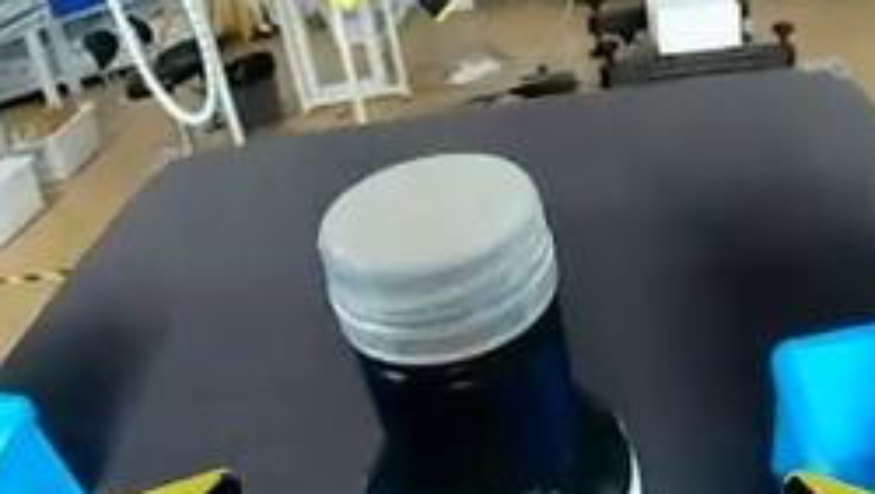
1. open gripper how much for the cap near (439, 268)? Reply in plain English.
Best guess: 39 millimeters.
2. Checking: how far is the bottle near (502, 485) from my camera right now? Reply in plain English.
135 millimeters or so.
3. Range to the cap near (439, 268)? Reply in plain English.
That's 114 millimeters.
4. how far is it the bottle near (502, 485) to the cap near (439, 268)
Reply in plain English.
That's roughly 48 millimeters.
